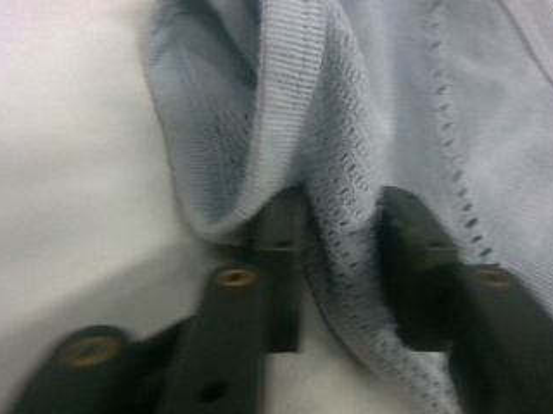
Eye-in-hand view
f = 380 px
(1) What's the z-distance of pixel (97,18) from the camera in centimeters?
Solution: 11.5 cm
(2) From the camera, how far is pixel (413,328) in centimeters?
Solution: 7.7 cm
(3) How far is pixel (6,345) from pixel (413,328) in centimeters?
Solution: 8.1 cm
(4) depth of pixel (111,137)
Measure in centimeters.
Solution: 10.2 cm
